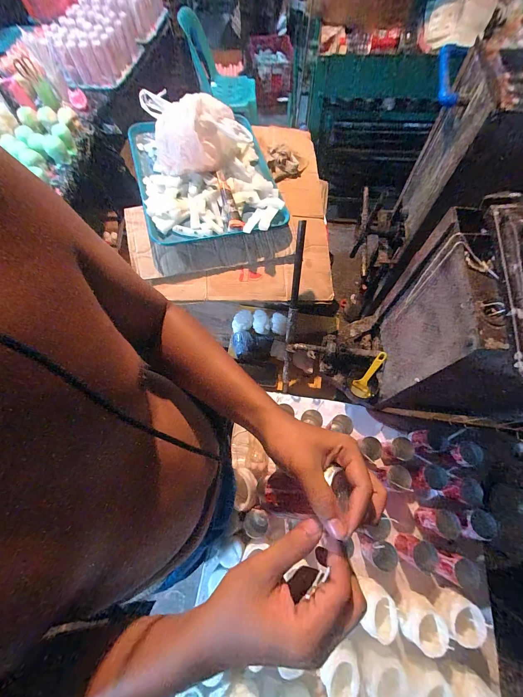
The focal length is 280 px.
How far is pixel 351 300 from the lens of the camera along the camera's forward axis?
59.50 inches

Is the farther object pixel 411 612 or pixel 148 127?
pixel 148 127

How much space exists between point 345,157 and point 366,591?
2027 mm

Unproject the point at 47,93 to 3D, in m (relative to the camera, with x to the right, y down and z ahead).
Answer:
(-0.971, -1.158, 1.286)

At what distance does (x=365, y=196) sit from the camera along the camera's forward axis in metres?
1.202

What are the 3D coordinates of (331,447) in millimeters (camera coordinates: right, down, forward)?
(70, 100, 285)

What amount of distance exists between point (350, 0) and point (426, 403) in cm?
164.5

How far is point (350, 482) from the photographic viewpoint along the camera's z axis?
0.889 ft

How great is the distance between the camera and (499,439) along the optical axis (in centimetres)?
83.5

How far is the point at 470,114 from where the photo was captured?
2.524ft

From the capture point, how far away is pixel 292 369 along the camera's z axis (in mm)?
829

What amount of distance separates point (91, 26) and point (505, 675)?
8.270 feet

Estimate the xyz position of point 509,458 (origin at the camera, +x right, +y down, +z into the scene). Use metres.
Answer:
(0.710, 0.316, 0.812)

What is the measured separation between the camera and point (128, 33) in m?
1.343

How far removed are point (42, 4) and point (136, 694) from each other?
2.740 metres

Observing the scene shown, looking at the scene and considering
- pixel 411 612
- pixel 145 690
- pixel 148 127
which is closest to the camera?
pixel 145 690

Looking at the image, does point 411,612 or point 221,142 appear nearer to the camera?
point 411,612

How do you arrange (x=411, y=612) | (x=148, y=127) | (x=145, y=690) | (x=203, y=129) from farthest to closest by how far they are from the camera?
1. (x=148, y=127)
2. (x=203, y=129)
3. (x=411, y=612)
4. (x=145, y=690)

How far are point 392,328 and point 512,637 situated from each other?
0.687m

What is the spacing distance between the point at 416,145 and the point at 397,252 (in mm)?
951

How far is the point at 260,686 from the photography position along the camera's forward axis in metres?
0.567

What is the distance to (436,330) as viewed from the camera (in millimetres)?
500

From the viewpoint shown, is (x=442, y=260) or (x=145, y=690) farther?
(x=442, y=260)
